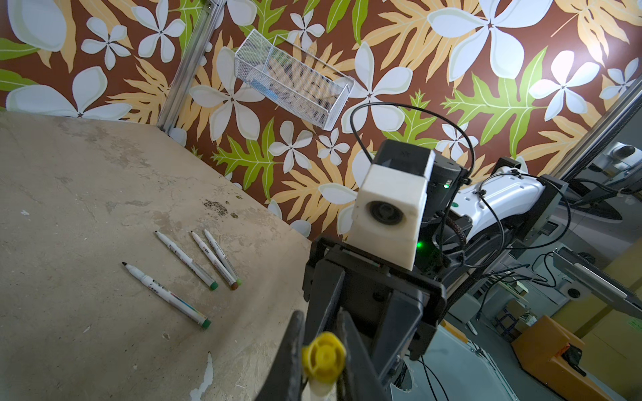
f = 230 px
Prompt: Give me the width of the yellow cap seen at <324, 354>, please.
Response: 1.3 cm

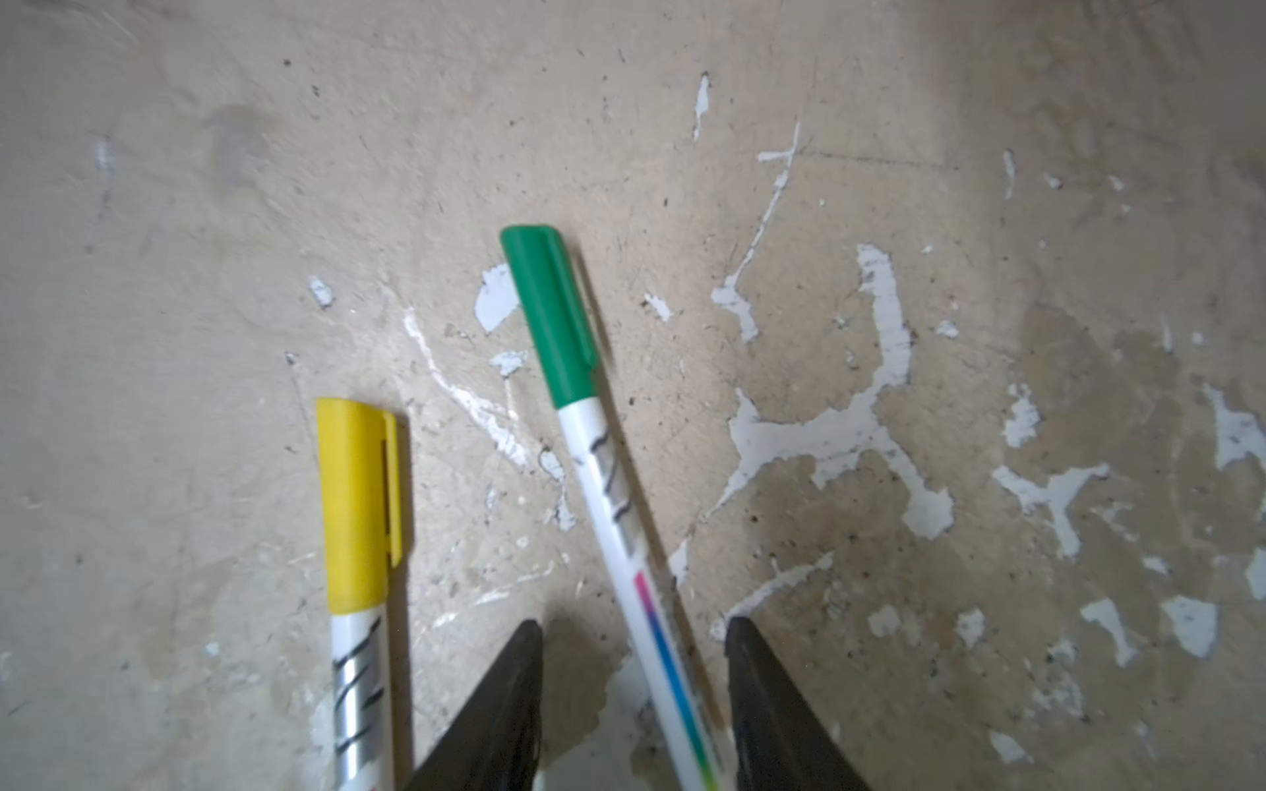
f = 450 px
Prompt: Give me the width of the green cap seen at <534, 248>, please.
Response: 1.3 cm

